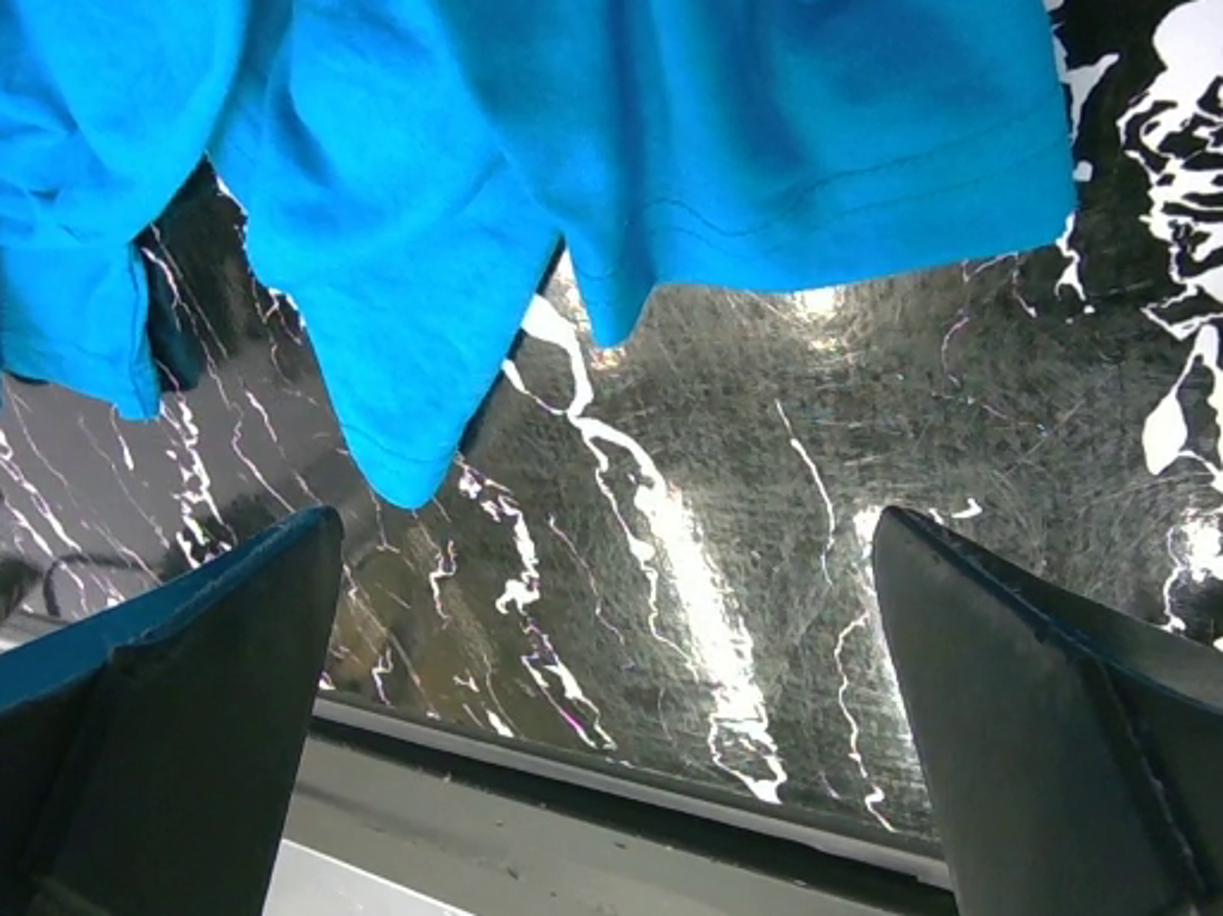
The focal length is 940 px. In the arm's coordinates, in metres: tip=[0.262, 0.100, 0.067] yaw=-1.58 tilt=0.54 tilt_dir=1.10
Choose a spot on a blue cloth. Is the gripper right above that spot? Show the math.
Blue cloth: pixel (697, 53)
Spot straight below the gripper: (743, 351)
Error right in the picture: about -0.004 m
Error up in the picture: about 0.065 m
Picture right, in the arm's axes = (cos(yaw), sin(yaw)) = (cos(-1.58), sin(-1.58)) = (-0.009, -1.000)
Picture up, in the arm's axes = (-sin(yaw), cos(yaw)) = (1.000, -0.009)
Move = error right * picture right + error up * picture up = -0.004 * (-0.009, -1.000) + 0.065 * (1.000, -0.009) = (0.065, 0.003) m
Target = tip + move = (0.262, 0.100) + (0.065, 0.003) = (0.327, 0.103) m
Distance to move = sqrt(0.065^2 + 0.003^2) = 0.065 m
Lined up (within 0.02 m)? 0.065 >= 0.02, so no
